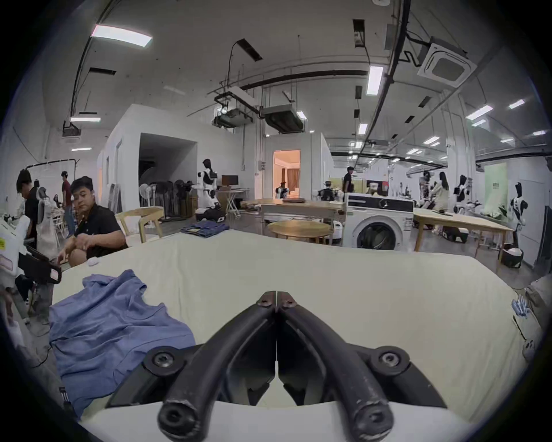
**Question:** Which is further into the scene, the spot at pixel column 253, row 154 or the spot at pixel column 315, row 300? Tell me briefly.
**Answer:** Looks like the spot at pixel column 253, row 154.

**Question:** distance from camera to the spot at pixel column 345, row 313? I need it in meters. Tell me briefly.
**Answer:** Looks like 0.36 m.

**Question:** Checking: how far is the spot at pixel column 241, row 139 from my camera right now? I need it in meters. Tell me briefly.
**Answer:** Depth: 5.94 m.

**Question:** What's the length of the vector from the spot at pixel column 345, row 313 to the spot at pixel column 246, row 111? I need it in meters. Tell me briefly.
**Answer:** I get 6.77 m.

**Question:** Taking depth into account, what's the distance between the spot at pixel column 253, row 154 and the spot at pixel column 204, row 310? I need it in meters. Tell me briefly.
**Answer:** Approximately 6.24 m.

